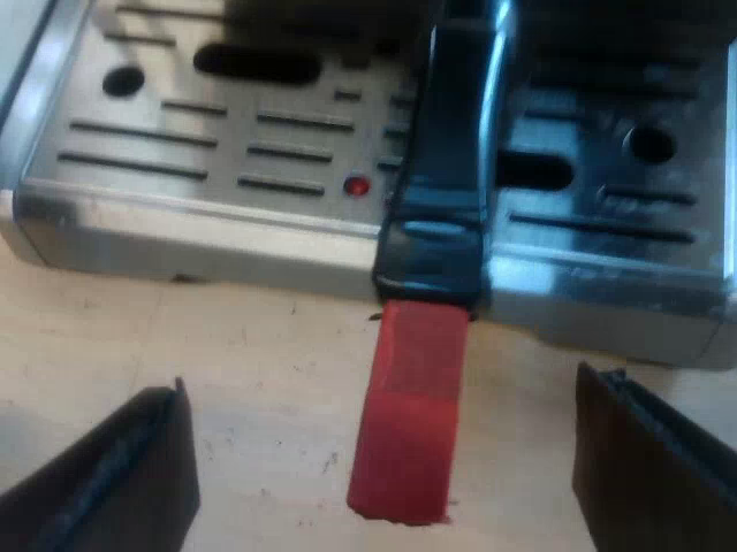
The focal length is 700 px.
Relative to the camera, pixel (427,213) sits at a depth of 16 cm.
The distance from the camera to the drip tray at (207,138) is 29 cm.
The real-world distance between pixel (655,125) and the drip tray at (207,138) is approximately 18 cm.
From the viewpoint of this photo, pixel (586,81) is 28 cm away.
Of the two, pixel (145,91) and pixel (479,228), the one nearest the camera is pixel (479,228).
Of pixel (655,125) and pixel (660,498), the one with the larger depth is pixel (655,125).
